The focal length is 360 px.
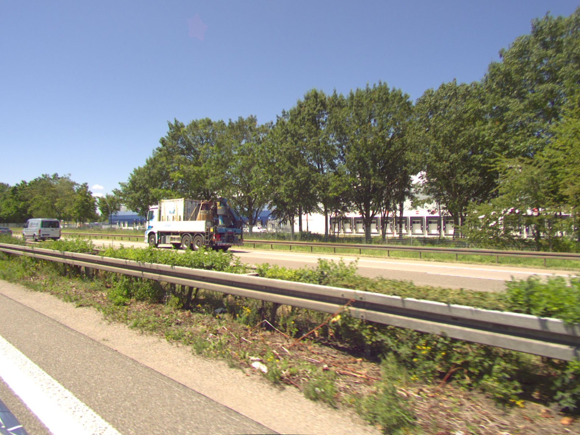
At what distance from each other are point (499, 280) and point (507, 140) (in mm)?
21150

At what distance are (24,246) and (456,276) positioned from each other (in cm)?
1544

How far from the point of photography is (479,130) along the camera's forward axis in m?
30.0

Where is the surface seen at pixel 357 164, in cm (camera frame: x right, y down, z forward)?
(686, -522, 3730)

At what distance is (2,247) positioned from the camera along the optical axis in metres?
13.1

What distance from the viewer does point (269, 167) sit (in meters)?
48.9

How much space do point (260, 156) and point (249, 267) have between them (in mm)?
34320

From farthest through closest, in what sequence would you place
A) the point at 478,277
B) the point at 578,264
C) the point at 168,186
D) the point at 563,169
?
the point at 168,186
the point at 563,169
the point at 578,264
the point at 478,277

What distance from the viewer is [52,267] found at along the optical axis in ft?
34.1

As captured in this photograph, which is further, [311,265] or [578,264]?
[578,264]

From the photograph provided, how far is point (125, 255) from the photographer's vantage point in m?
7.27

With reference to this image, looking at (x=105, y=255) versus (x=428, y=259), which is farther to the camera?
(x=428, y=259)

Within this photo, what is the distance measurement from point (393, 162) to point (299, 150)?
537 inches

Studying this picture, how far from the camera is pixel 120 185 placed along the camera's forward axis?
71.8 metres

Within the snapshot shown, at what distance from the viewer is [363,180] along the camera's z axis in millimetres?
40857

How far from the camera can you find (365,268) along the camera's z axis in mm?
15139

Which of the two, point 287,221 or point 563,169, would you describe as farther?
point 287,221

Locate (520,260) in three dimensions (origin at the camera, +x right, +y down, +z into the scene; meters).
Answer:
(12.84, 2.32, 20.86)

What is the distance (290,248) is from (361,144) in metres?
16.4

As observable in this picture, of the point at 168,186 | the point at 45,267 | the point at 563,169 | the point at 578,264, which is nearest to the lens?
the point at 45,267

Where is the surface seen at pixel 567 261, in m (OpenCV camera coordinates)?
(14.55, 2.27, 19.79)

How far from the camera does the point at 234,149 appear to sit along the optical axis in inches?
2069

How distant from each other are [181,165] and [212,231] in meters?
48.5
